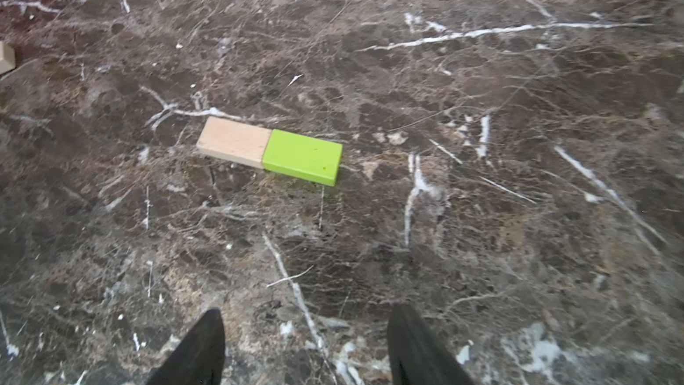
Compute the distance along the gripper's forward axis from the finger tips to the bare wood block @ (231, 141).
0.161 meters
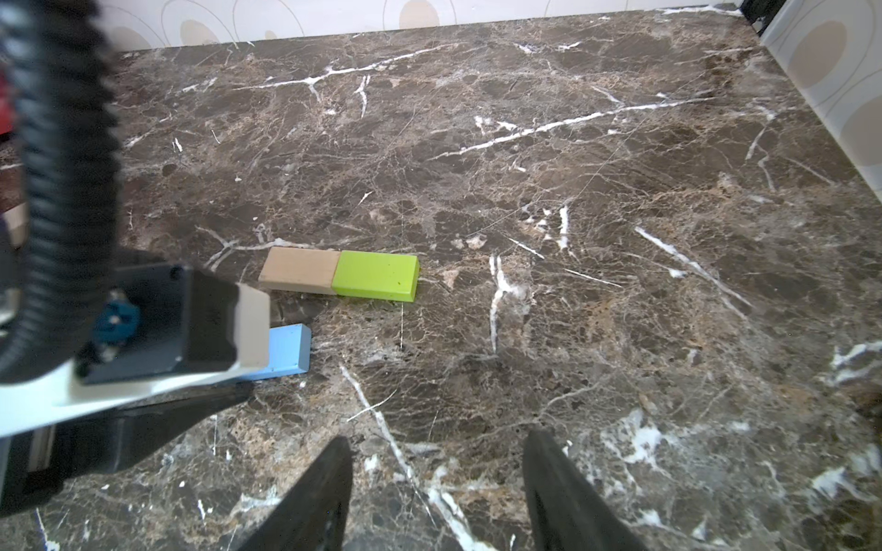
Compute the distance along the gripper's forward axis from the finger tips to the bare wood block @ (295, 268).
0.149 meters
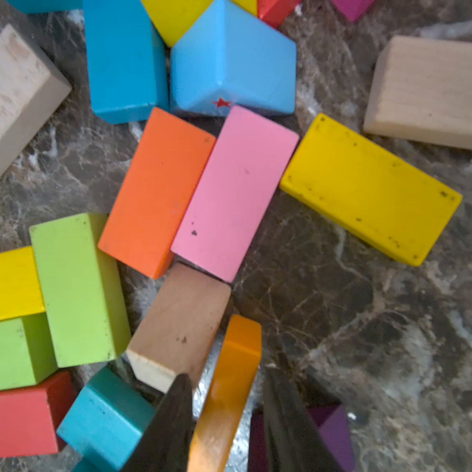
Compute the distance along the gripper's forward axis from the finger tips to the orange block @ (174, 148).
0.047 meters
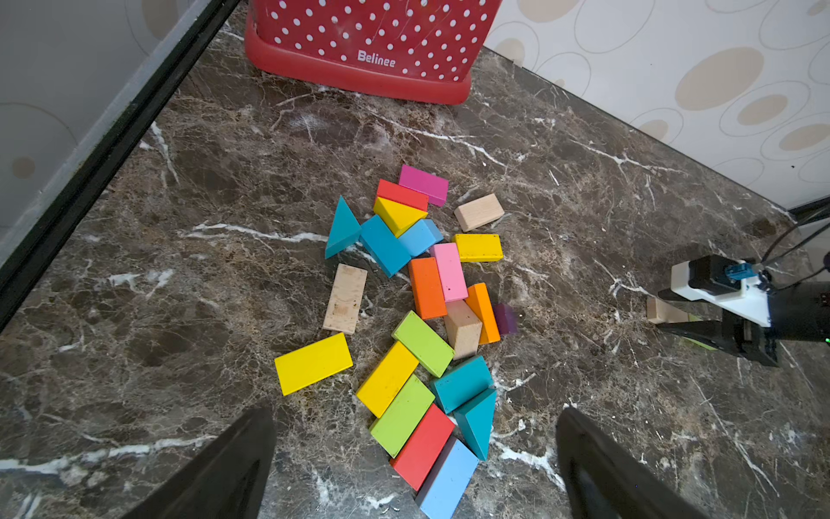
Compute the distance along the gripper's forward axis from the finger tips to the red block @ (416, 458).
0.091 meters
